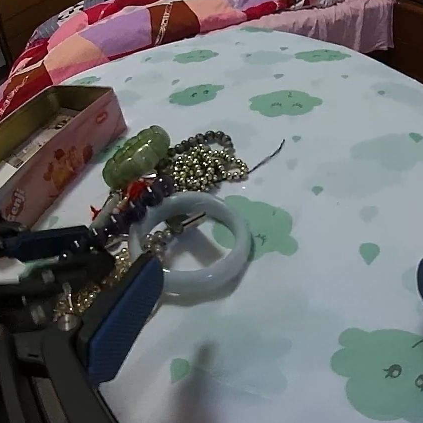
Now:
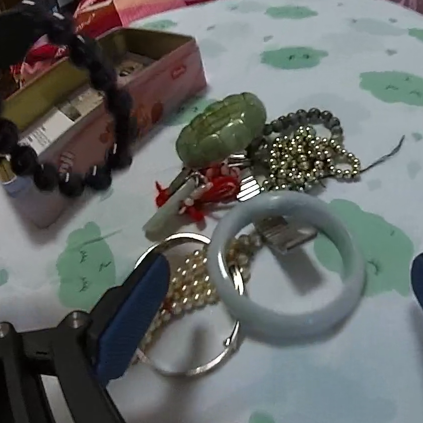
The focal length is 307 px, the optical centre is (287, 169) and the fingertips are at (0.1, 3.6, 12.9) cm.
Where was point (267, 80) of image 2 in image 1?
[173, 115]
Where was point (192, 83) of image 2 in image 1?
[114, 127]
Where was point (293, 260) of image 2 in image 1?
[197, 244]
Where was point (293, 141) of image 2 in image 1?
[189, 156]
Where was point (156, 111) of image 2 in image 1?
[87, 152]
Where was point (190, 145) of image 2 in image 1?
[112, 170]
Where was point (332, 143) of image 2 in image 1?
[222, 153]
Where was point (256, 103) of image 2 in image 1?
[160, 132]
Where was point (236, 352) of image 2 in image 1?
[154, 315]
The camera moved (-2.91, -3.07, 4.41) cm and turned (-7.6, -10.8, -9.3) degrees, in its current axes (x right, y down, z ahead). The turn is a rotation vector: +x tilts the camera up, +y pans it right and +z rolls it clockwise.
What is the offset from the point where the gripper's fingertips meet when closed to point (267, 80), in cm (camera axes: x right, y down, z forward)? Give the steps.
Same point in image 1: (173, 115)
Lens distortion: too large to triangulate
Estimated depth ≈ 26.1 cm
Right of the camera ≈ -1.8 cm
Down from the camera ≈ -7.9 cm
From the fingertips = (right, down, depth) - fingertips = (-1.8, -7.9, 26.1) - (0.1, 3.6, 12.9) = (-1.9, -11.5, 13.2) cm
Would closing now pinch that exact spot? no
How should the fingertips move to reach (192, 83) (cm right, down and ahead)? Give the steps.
Same point in image 1: (114, 127)
Lens distortion: too large to triangulate
Estimated depth ≈ 25.1 cm
Right of the camera ≈ -8.3 cm
Down from the camera ≈ -7.5 cm
From the fingertips = (right, down, depth) - fingertips = (-8.3, -7.5, 25.1) - (0.1, 3.6, 12.9) = (-8.4, -11.1, 12.2) cm
Would closing now pinch that exact spot? no
